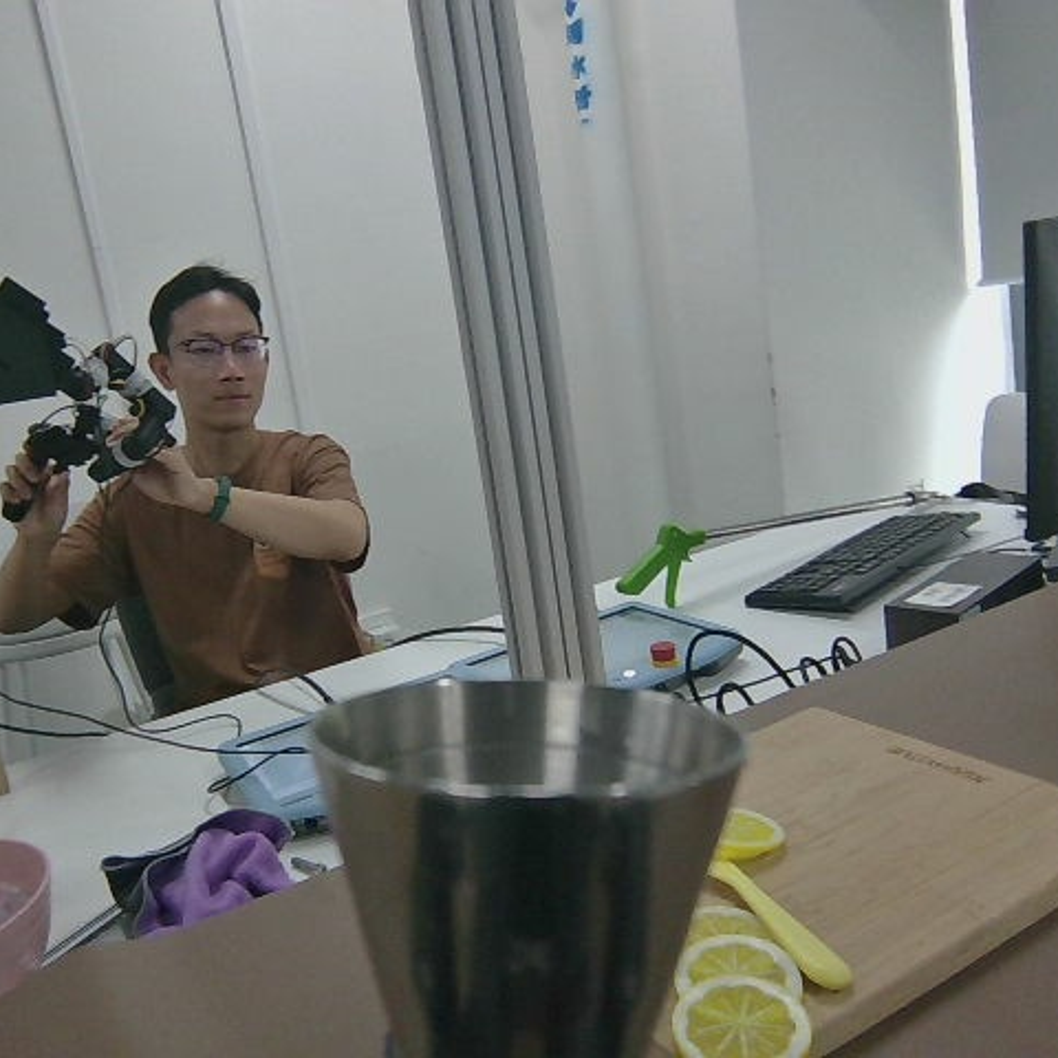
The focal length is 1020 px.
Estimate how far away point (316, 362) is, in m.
2.690
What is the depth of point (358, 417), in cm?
275.4
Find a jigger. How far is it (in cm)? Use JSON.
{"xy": [525, 825], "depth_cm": 12.3}
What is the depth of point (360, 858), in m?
0.138
